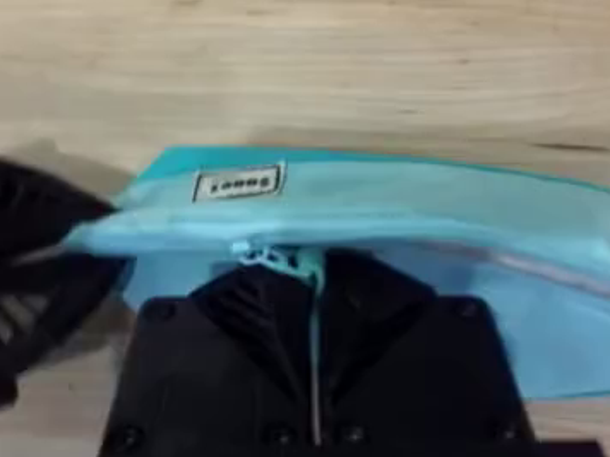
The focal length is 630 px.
- Measure the straight-line distance from the spot at pixel (525, 62) to the spot at pixel (458, 94).
[A] 3.1 cm
[B] 0.6 cm
[C] 1.1 cm
[D] 1.8 cm
- [A]
- Could you estimate how far the spot at pixel (79, 178) is from the camera?
[A] 27.0 cm
[B] 5.5 cm
[C] 15.9 cm
[D] 9.3 cm
- [A]
- How far into the scene is the spot at pixel (532, 86), counting from the camera?
[A] 26.0 cm
[B] 14.0 cm
[C] 48.3 cm
[D] 7.5 cm
- [A]
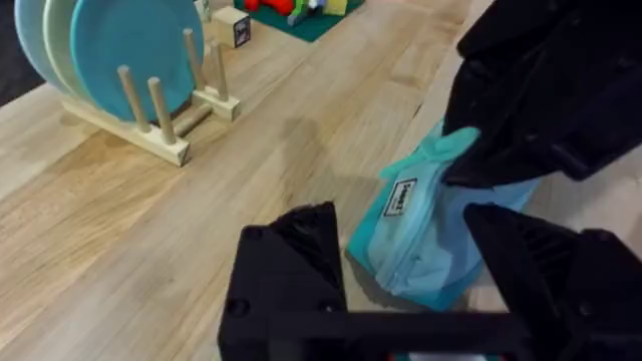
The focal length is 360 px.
- Measure the straight-line distance from the small white label at (405, 196) to the spot at pixel (368, 125).
[A] 26.8 cm
[B] 14.4 cm
- [B]
- Could you estimate how far the small white label at (405, 196) is from the camera?
[A] 67.8 cm
[B] 119.4 cm
[C] 21.8 cm
[D] 38.5 cm
- [C]
- How far into the scene is the spot at pixel (448, 242), counting from the camera?
[A] 19.8 cm
[B] 29.4 cm
- [A]
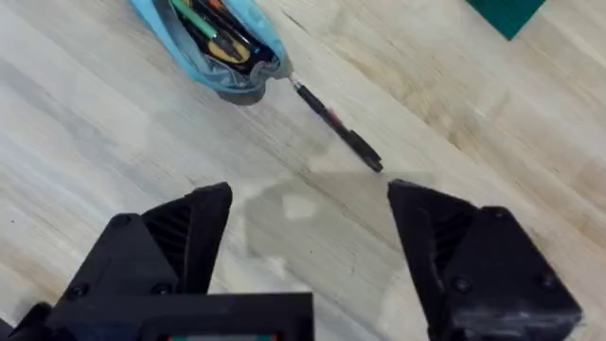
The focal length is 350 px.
- Measure the straight-line distance from the spot at pixel (358, 173) to the black pen at (336, 127).
[A] 2.3 cm
[B] 5.7 cm
[C] 1.5 cm
[D] 3.6 cm
- [B]
- Could you estimate how far the black pen at (336, 127) is from the camera?
[A] 22.6 cm
[B] 13.3 cm
[C] 7.8 cm
[D] 38.4 cm
- [D]
- How far into the scene is the spot at pixel (358, 173), counting from the camera?
[A] 57.9 cm
[B] 86.7 cm
[C] 38.7 cm
- [C]
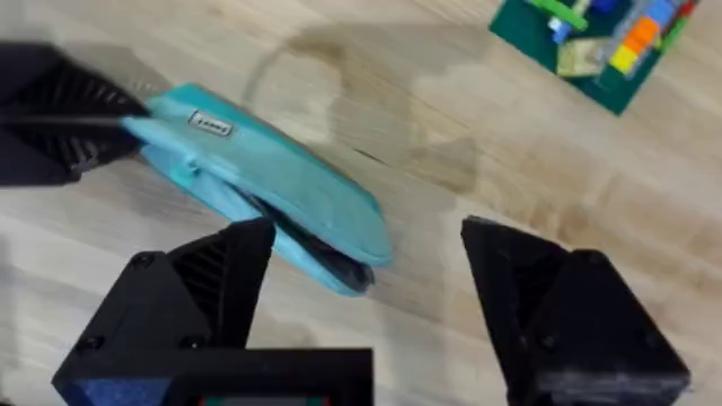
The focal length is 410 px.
- Measure the straight-line distance from the bag at (272, 169) to the spot at pixel (170, 264).
[A] 47.7 cm
[B] 28.6 cm
[C] 17.1 cm
[D] 10.3 cm
- [C]
- Could you estimate how far the bag at (272, 169) is from the camera?
[A] 30.4 cm
[B] 21.3 cm
- [A]
- How far into the scene is the spot at pixel (332, 74), counting from the camera?
[A] 9.7 cm
[B] 23.3 cm
[C] 36.1 cm
[D] 15.0 cm
- [C]
